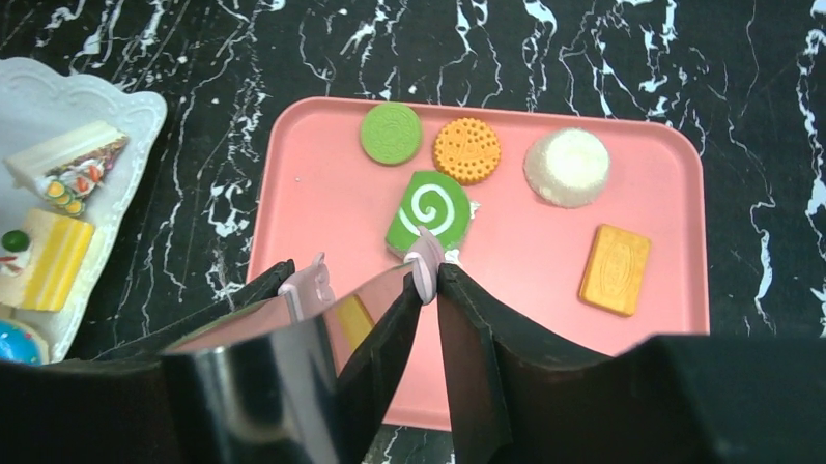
Between the orange biscuit near 620,251 and the round orange cookie near 467,152, the object the gripper's fingertips would have to travel a shorter distance to reach is the round orange cookie.
Relative to the gripper's fingertips, the more distant of the green swirled pastry near 436,207 and the pink tray near 330,194 is the pink tray.
